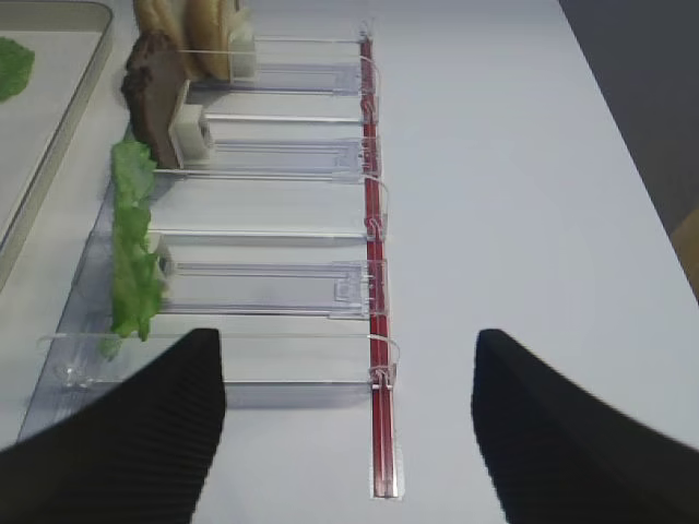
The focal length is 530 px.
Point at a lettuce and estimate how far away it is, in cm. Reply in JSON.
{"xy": [137, 286], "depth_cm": 24.9}
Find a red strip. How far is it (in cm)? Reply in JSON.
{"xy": [382, 403], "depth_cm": 29.4}
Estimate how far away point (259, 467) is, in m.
0.271
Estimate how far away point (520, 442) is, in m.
0.093
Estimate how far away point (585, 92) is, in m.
0.468
